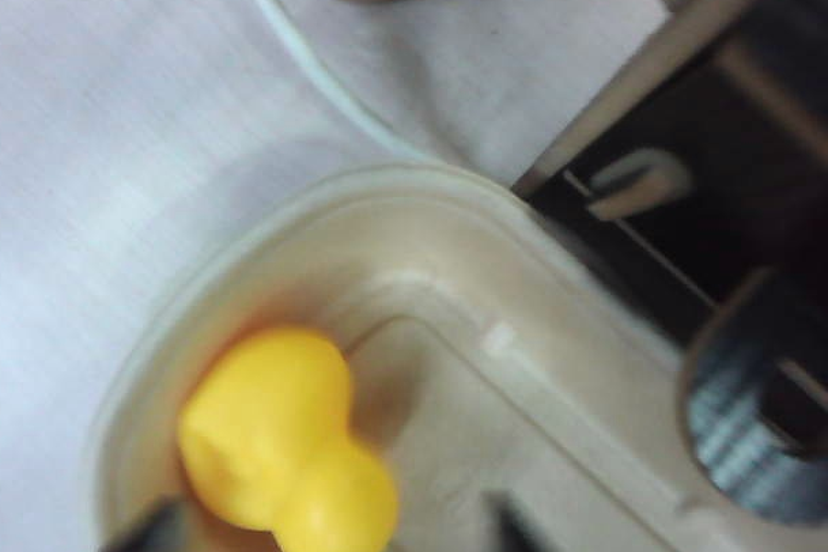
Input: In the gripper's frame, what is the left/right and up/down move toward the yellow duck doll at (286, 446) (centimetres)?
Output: Left 1.6 cm, down 2.1 cm.
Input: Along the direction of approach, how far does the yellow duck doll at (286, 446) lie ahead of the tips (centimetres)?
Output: 2.9 cm.
